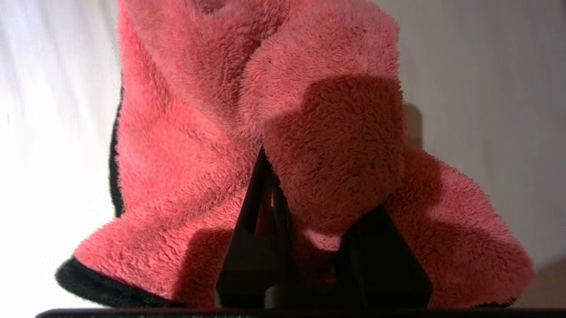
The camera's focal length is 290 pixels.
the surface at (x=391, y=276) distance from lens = 69 millimetres
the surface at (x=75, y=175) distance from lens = 151 millimetres
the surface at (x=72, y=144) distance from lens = 152 millimetres
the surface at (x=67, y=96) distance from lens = 152 millimetres
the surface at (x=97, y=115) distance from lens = 153 millimetres
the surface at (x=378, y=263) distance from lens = 72 millimetres
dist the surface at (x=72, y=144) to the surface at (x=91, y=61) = 46 millimetres
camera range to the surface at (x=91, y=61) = 153 millimetres
